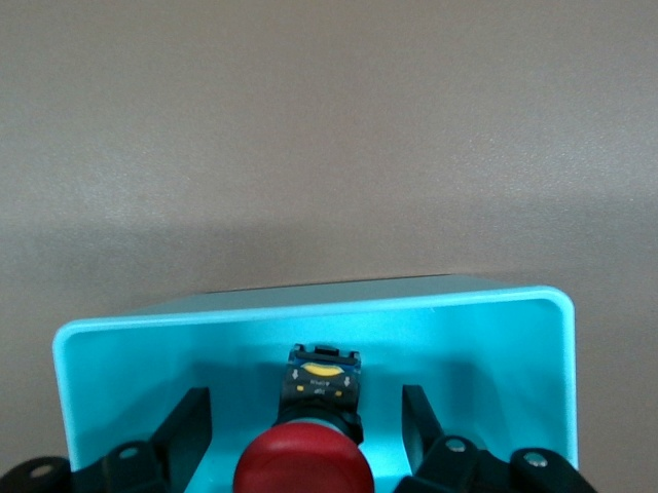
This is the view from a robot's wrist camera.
Which horizontal direction, as seen in the wrist camera image, should the cyan bin at (514, 339) be moved so it's aligned with the gripper?
left
Given the location of the red button at (304, 467), what camera-frame translation (left/right, up/down, forward/back) would bring the cyan bin at (514, 339) to it? (in cm) Positive means right and down and forward.
(-6.8, 2.6, -3.2)
